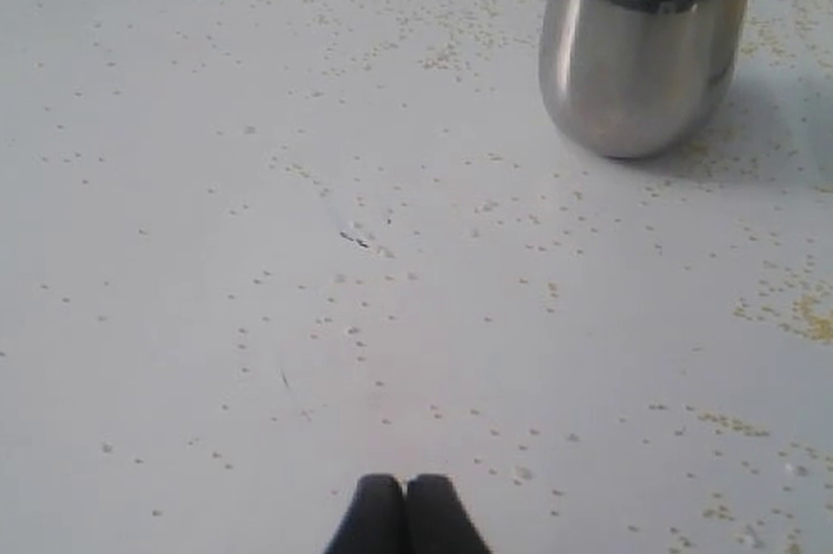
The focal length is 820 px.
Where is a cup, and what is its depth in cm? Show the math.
Position in the image: (641, 25)
Endpoints: (540, 55), (736, 55)
Apparent span = 736 − 540 = 196 px
Real span ≈ 7.1 cm
Depth = focal length × real span ÷ apparent span = 820 × 7.1 ÷ 196 = 29.7 cm
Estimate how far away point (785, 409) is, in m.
0.259
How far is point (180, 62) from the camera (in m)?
0.408
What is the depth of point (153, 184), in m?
0.348
